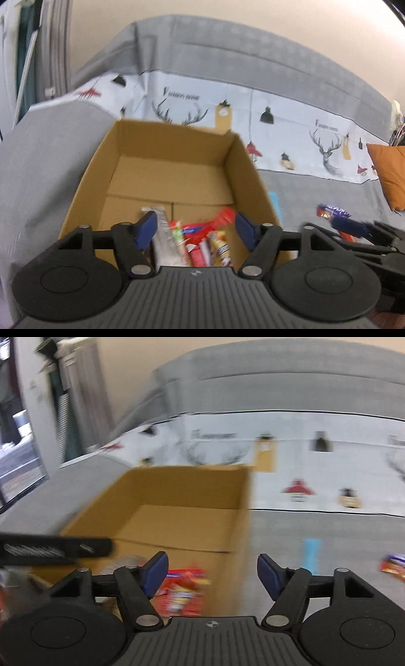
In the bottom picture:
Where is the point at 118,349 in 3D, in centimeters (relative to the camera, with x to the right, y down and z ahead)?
(-42.6, -74.7, 83.5)

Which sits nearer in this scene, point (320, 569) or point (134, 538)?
point (320, 569)

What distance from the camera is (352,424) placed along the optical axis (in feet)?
1.62

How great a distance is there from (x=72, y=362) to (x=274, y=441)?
2.713 ft

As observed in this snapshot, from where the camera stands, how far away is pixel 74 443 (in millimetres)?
830

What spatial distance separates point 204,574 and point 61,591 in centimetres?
28.4

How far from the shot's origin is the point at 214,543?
39.3cm

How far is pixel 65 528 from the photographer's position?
0.35 metres

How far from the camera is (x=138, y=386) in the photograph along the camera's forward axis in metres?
0.90

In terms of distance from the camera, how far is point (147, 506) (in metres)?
0.53

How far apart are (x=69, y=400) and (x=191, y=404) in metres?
0.53

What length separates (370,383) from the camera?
0.44 m

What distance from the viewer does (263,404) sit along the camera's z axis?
1.937 feet

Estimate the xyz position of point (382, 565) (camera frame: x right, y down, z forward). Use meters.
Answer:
(0.326, 0.116, 0.289)

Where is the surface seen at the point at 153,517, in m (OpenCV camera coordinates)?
(-0.111, 0.035, 0.488)

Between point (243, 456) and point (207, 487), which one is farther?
point (243, 456)

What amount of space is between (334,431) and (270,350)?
0.32 m

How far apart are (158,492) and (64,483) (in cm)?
22.4

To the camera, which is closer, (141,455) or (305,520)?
(305,520)

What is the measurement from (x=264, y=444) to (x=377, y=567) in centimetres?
44.5

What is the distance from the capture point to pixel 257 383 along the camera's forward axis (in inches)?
22.93
